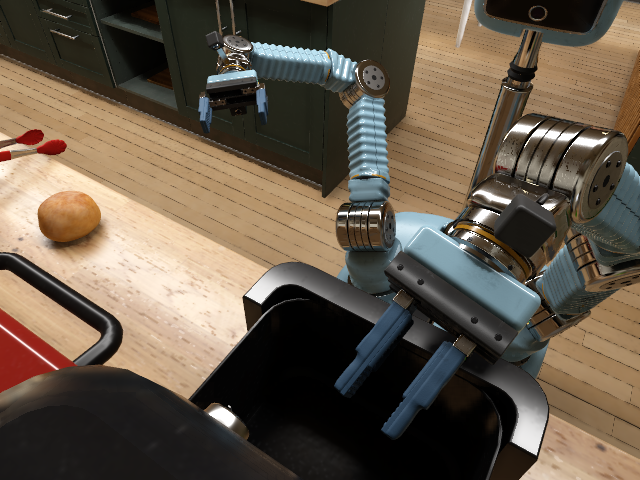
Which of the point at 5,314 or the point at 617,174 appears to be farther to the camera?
the point at 5,314

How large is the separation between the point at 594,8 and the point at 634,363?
146.1 centimetres

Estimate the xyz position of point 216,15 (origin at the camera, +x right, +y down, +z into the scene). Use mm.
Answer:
(-426, -925, 1903)

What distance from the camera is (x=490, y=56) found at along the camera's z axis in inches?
133.69

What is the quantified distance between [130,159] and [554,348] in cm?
211.7

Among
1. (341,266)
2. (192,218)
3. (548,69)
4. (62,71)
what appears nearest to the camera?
(341,266)

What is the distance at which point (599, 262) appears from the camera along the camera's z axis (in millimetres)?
540

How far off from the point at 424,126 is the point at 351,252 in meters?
1.827

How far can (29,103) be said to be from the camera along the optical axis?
2757 mm

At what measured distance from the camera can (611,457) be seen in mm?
497

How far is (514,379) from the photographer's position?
1.230ft

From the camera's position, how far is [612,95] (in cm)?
301.3

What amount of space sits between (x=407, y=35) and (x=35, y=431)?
2.420 m

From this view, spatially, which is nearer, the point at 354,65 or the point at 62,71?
the point at 354,65

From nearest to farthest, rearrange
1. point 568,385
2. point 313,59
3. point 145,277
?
point 145,277 → point 313,59 → point 568,385

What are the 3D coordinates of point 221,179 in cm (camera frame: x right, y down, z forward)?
(-48.8, -30.0, 228.7)

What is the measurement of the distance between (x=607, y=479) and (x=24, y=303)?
72.9 cm

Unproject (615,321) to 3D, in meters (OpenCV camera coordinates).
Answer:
(1.112, 0.307, 1.738)

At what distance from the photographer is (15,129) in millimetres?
2556

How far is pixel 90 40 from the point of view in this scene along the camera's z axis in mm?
2451

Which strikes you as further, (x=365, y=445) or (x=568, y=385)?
(x=568, y=385)

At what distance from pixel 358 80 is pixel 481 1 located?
42.4cm

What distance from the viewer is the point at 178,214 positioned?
6.883ft
